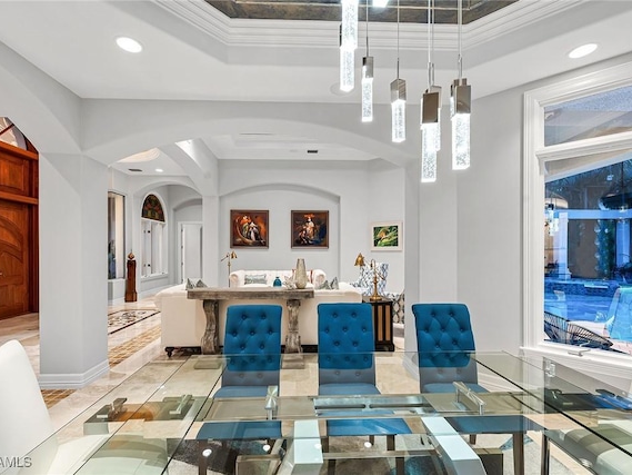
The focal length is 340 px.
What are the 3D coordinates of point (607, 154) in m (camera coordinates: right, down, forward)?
(2.32, -0.66, 2.79)

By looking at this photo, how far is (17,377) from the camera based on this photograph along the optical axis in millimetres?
1458

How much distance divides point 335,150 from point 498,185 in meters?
4.27

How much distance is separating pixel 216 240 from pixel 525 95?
6.15 meters

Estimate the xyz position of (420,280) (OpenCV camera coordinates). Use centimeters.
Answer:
(106, 44, 353)

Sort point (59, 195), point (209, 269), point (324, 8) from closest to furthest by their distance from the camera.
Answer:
point (324, 8), point (59, 195), point (209, 269)

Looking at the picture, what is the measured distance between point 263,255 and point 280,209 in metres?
1.13

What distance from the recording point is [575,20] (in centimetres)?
231

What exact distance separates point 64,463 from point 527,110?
3.91 metres

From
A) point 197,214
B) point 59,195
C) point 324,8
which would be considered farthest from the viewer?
point 197,214

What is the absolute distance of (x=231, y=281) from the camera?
21.9 ft

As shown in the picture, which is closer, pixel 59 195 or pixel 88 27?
pixel 88 27

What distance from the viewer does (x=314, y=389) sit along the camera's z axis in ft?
10.8

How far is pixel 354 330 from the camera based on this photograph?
8.45 feet

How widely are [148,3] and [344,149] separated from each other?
519cm

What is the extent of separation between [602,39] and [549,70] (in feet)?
1.40

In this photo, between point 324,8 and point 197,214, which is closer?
point 324,8

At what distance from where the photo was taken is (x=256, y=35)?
2.65 m

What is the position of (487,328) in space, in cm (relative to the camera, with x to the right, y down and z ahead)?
(162, 86, 329)

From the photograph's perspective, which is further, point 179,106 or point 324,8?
point 179,106

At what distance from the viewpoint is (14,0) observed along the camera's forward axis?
6.35ft

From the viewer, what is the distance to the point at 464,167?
1553mm

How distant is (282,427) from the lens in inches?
67.5
